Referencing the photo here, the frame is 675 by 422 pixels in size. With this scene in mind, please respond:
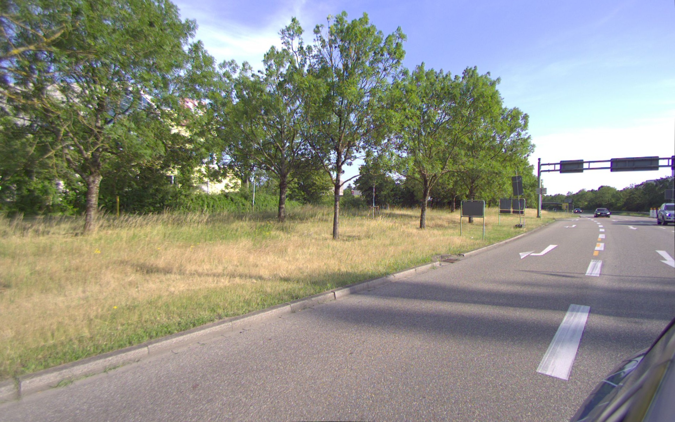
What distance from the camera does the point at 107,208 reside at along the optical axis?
2523 centimetres

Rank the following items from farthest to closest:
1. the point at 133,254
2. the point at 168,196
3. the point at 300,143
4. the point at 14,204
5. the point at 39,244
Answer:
1. the point at 168,196
2. the point at 14,204
3. the point at 300,143
4. the point at 39,244
5. the point at 133,254

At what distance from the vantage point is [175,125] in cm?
1367

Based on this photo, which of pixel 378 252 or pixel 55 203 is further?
pixel 55 203

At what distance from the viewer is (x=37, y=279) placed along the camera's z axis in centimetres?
653

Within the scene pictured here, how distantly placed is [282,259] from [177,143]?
11.0 metres

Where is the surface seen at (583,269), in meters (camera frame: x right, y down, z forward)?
(5.77, 1.40, 8.04)

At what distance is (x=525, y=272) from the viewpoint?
25.9 ft

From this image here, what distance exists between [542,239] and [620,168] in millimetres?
34533

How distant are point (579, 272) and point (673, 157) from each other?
43.5 metres

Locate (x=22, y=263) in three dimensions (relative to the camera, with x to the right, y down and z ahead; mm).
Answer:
(-6981, 1212, 7840)

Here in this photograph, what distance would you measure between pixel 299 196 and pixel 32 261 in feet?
104

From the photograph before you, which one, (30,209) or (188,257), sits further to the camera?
(30,209)

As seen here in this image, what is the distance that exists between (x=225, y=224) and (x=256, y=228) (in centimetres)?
264

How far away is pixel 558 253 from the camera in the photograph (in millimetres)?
11037

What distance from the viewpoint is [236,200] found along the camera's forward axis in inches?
1292

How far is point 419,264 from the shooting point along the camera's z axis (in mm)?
8507

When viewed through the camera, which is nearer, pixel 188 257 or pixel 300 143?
pixel 188 257

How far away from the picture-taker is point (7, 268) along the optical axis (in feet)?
24.7

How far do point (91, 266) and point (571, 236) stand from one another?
19.5 m

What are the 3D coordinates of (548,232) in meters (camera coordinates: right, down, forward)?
(12.08, 1.37, 19.57)

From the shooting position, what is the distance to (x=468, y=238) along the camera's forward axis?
1376cm

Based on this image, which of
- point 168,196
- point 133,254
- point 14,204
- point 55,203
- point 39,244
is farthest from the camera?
point 168,196
